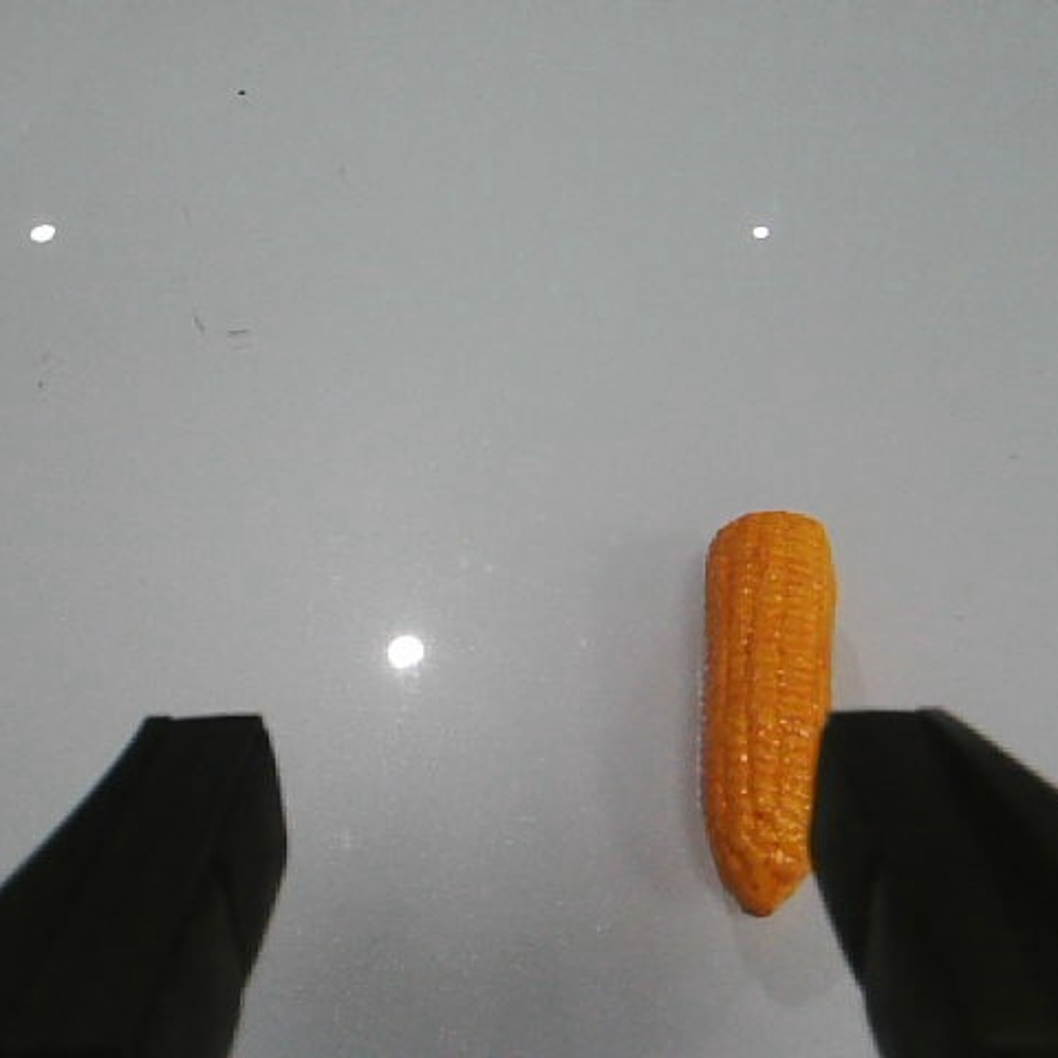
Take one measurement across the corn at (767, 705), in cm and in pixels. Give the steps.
Physical size: about 13.1 cm
Endpoints: (761, 916), (774, 512)
Apparent size = sqrt((774 - 761)^2 + (916 - 512)^2) = 404 px
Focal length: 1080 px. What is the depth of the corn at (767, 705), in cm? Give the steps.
Depth = focal length * physical size / apparent size = 1080 * 13.1 / 404 = 35.0 cm
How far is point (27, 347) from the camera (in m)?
0.521
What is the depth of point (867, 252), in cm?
52.3
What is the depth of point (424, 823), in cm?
35.8
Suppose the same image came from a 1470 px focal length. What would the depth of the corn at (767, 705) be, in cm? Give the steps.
Depth = focal length * physical size / apparent size = 1470 * 13.1 / 404 = 47.7 cm
